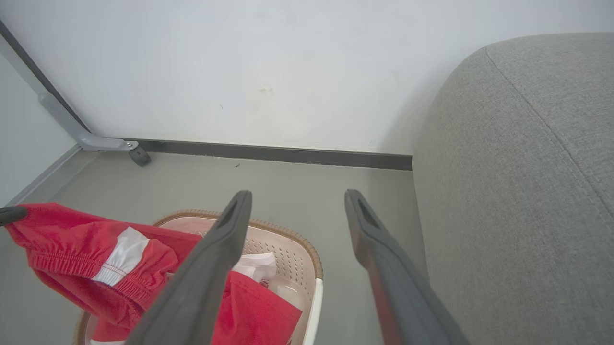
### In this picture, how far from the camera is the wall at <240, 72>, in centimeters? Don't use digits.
Fifty centimetres.

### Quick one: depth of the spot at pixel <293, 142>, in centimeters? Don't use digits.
Sixty-one centimetres.

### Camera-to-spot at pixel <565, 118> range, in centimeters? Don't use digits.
Seventeen centimetres.

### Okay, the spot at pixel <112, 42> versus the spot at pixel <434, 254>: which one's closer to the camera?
The spot at pixel <434, 254>.

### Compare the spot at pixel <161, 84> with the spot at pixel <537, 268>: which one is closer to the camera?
The spot at pixel <537, 268>.

